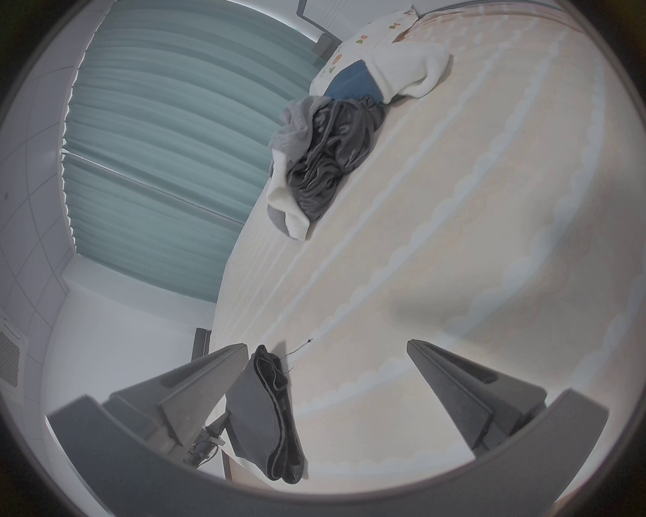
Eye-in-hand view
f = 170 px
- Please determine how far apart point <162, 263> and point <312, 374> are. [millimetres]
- 2595mm
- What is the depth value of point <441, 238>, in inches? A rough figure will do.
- 5in
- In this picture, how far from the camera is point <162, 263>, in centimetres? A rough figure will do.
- 177cm
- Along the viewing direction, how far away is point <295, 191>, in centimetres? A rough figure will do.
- 27cm
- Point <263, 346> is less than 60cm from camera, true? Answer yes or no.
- yes
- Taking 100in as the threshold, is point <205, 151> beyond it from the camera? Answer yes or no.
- no
